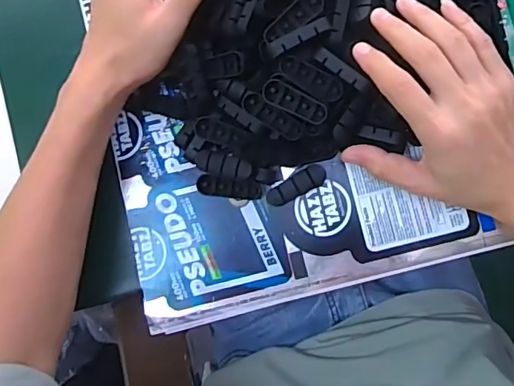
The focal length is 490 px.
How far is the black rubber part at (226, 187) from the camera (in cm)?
37.9
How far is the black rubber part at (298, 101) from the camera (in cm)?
34.4
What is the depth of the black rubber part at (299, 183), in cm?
37.3
